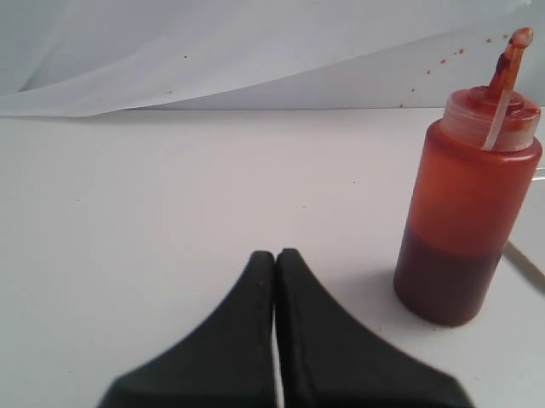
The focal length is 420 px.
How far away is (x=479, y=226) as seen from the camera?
10.79 inches

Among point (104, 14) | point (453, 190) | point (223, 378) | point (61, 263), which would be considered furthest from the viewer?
point (104, 14)

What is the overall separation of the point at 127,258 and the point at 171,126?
300mm

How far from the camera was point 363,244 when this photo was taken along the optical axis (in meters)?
0.41

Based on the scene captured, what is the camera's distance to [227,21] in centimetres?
59.2

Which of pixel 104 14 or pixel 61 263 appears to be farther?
pixel 104 14

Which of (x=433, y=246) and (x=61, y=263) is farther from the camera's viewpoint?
(x=61, y=263)

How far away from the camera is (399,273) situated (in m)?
0.34

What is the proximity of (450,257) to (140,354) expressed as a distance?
232 mm

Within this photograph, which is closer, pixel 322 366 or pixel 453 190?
pixel 322 366

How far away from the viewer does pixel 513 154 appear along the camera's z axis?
25.1 cm

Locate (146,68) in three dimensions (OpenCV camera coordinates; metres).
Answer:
(-0.187, -0.175, 0.632)

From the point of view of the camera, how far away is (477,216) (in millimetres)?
271

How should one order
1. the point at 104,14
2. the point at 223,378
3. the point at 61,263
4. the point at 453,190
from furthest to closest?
the point at 104,14 > the point at 61,263 > the point at 453,190 > the point at 223,378

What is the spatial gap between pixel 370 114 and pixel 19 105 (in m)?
0.56

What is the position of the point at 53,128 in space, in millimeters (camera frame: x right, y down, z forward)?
(-325, -84, 631)

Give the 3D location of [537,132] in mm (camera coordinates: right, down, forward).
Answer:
(390, -78, 620)

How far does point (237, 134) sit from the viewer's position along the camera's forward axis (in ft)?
2.04

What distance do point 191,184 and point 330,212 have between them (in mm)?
170

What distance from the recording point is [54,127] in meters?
0.63

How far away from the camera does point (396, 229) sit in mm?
431

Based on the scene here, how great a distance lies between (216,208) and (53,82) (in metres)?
0.38
